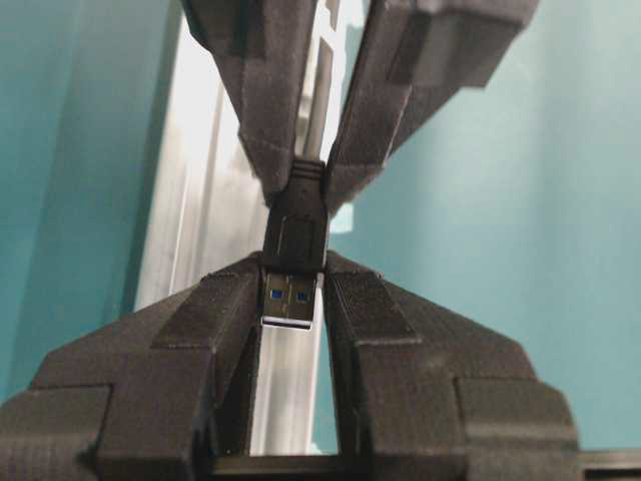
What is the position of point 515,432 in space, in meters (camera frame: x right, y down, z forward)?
(0.023, 0.021, 0.070)

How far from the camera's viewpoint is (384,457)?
68mm

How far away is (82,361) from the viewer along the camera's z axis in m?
0.08

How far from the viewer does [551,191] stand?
0.840 feet

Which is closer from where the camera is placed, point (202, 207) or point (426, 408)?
point (426, 408)

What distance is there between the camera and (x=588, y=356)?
23.9 centimetres

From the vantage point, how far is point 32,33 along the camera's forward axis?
0.25 metres

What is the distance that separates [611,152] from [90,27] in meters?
0.22

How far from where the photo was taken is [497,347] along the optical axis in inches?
3.39

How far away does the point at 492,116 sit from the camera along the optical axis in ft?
0.86

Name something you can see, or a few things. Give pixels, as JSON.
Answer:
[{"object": "USB cable", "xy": [295, 235]}]

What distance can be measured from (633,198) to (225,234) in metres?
0.17

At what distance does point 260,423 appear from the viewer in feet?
0.67

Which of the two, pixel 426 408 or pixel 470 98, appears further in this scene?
pixel 470 98

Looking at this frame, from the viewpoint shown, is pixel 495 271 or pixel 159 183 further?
pixel 495 271

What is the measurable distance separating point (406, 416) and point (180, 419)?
0.03 m

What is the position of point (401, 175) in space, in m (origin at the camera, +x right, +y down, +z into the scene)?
(0.037, -0.024, 0.251)

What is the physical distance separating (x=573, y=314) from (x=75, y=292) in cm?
18.5
